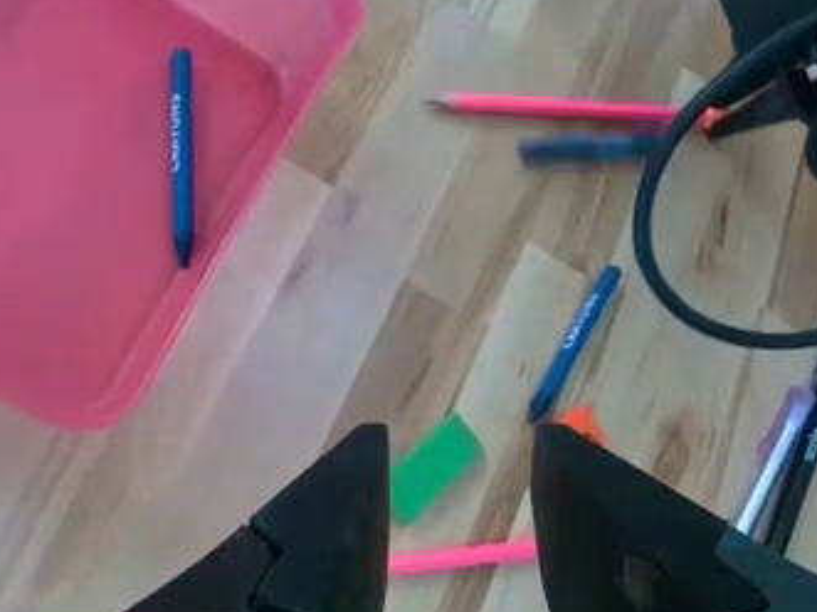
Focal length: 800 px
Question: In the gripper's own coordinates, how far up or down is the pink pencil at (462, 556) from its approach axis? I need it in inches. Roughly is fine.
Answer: Down: 5 in.

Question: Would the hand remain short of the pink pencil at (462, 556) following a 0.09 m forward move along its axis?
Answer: Yes.

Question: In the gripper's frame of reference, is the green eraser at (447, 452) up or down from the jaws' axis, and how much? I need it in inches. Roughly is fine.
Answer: Down: 4 in.

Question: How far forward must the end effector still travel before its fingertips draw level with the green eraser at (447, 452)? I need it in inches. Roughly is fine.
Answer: 8 in.

